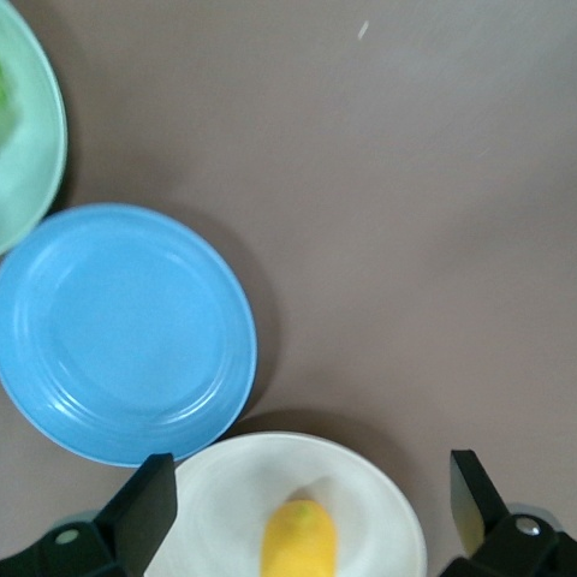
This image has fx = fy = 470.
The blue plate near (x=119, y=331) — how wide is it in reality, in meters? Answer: roughly 0.193 m
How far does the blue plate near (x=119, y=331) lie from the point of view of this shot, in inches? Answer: 13.7 in, roughly.
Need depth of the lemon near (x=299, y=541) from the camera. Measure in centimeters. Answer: 32.2 cm from the camera.
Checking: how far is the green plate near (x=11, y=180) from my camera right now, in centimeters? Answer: Somewhere near 32.5 cm.
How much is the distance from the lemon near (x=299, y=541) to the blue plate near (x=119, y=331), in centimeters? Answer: Approximately 20.1 cm.
